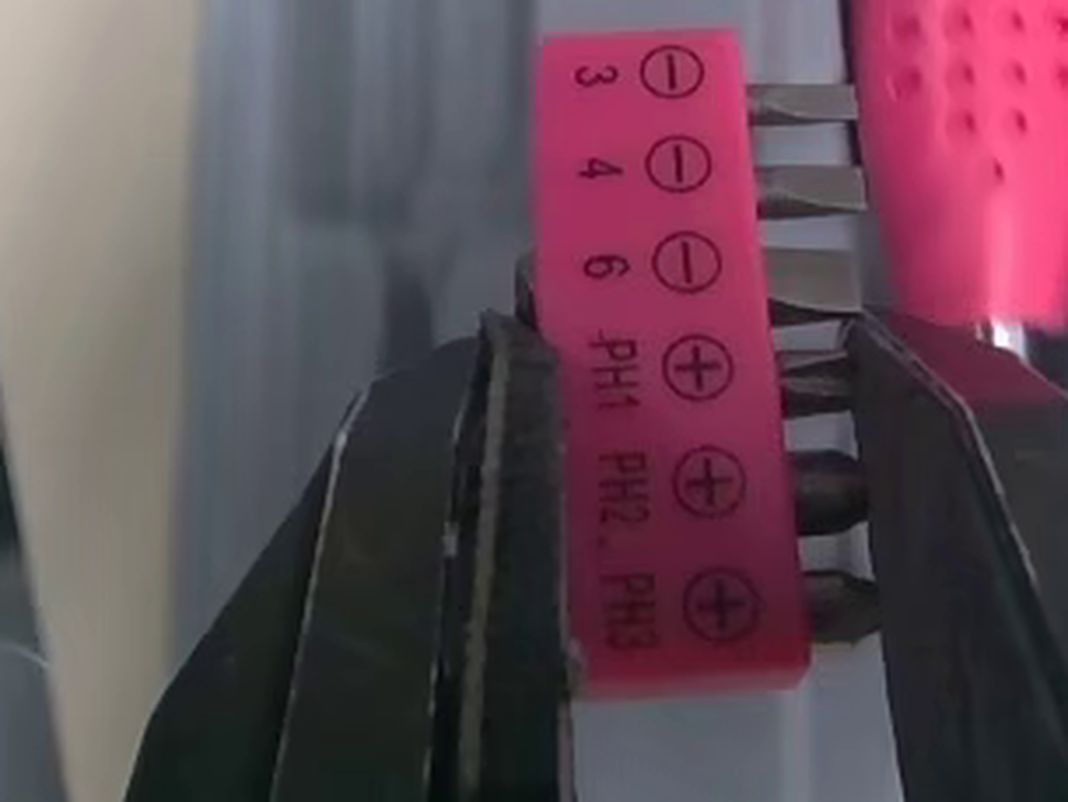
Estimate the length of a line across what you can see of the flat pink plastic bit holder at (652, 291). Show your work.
Real span ≈ 4.7 cm
Edge pixels: (624, 34), (698, 692)
Apparent span = sqrt((698 - 624)^2 + (692 - 34)^2) = 662 px
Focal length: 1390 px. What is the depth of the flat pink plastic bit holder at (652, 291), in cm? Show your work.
Distance = focal length * real span / apparent span = 1390 * 4.7 / 662 = 9.9 cm
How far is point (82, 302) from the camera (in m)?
0.15
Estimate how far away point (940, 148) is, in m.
0.12
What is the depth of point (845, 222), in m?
0.12
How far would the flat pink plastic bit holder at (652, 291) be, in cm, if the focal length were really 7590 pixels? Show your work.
Distance = focal length * real span / apparent span = 7590 * 4.7 / 662 = 53.9 cm
